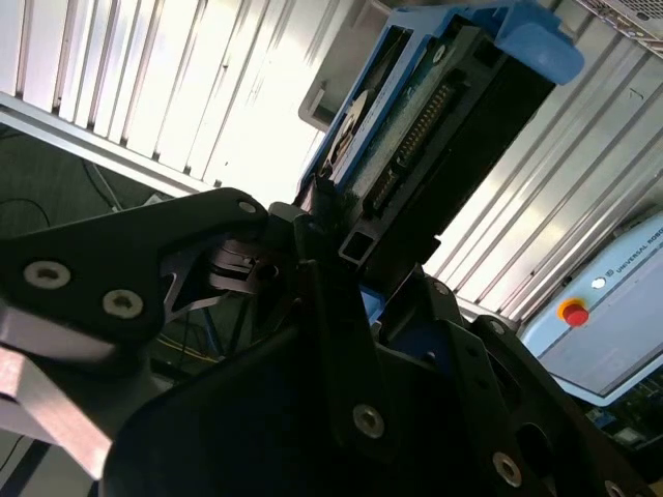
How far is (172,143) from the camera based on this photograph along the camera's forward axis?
1.609 ft

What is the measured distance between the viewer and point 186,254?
91 mm

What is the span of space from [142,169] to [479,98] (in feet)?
1.623

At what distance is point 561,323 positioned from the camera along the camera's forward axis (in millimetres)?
566

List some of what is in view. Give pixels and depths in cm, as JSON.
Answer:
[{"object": "disk", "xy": [441, 109], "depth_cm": 10.1}]

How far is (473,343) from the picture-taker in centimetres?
9.9

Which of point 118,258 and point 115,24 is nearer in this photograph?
point 118,258

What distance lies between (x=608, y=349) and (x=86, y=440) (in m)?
0.708

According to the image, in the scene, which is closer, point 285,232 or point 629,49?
point 285,232

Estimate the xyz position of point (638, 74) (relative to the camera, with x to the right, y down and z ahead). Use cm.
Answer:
(33.7, -18.8, 44.3)

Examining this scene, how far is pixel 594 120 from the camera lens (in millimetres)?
468

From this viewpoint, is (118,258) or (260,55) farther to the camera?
(260,55)

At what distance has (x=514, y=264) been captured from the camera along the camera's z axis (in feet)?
1.860

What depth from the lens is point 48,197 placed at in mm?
1423

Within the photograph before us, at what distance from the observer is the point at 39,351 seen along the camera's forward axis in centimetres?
6.3

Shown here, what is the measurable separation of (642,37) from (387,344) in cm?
46.0

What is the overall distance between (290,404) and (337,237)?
0.195 ft

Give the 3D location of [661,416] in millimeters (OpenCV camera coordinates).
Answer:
(1506, 773, 1845)
